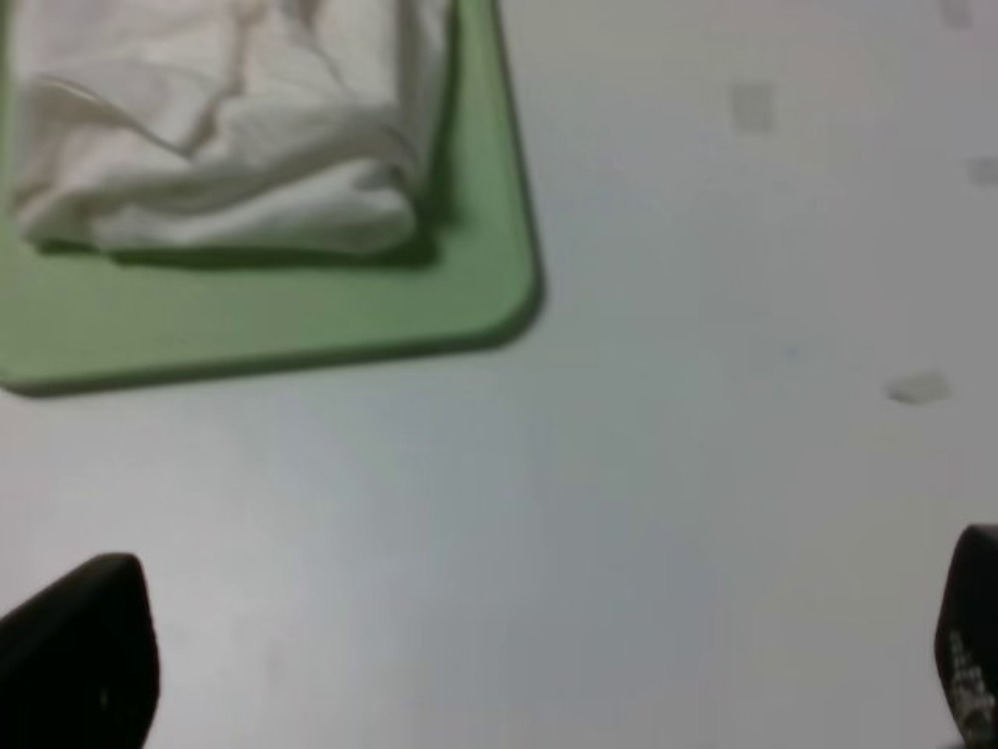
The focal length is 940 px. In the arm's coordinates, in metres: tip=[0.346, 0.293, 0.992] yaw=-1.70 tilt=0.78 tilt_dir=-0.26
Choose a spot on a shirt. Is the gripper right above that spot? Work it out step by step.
Shirt: pixel (236, 131)
Spot straight below the gripper: (430, 701)
Gap right in the image ~ -0.086 m
Gap up in the image ~ 0.223 m
Image right, in the arm's axes = (cos(yaw), sin(yaw)) = (cos(-1.70), sin(-1.70)) = (-0.129, -0.992)
Image up, in the arm's axes = (-sin(yaw), cos(yaw)) = (0.992, -0.129)
Move = gap right * image right + gap up * image up = -0.086 * (-0.129, -0.992) + 0.223 * (0.992, -0.129) = (0.232, 0.057) m
Target = tip + move = (0.346, 0.293) + (0.232, 0.057) = (0.578, 0.350) m
Distance to move = sqrt(0.232**2 + 0.057**2) = 0.239 m
Lined up (within 0.02 m)? 0.239 >= 0.02, so no
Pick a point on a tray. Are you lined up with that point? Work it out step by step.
Tray: pixel (283, 334)
Spot straight below the gripper: (430, 701)
Gap right in the image ~ -0.069 m
Gap up in the image ~ 0.158 m
Image right, in the arm's axes = (cos(yaw), sin(yaw)) = (cos(-1.70), sin(-1.70)) = (-0.129, -0.992)
Image up, in the arm's axes = (-sin(yaw), cos(yaw)) = (0.992, -0.129)
Move = gap right * image right + gap up * image up = -0.069 * (-0.129, -0.992) + 0.158 * (0.992, -0.129) = (0.166, 0.048) m
Target = tip + move = (0.346, 0.293) + (0.166, 0.048) = (0.512, 0.341) m
Distance to move = sqrt(0.166**2 + 0.048**2) = 0.173 m
Lined up (within 0.02 m)? 0.173 >= 0.02, so no
